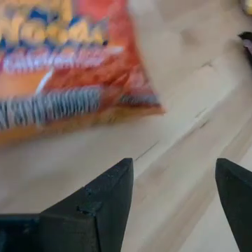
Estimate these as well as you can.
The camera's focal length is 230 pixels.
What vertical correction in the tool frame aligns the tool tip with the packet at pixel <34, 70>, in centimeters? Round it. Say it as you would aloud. up four centimetres
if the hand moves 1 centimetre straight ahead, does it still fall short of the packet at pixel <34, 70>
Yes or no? yes
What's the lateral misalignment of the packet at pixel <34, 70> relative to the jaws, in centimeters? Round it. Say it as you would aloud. left eight centimetres
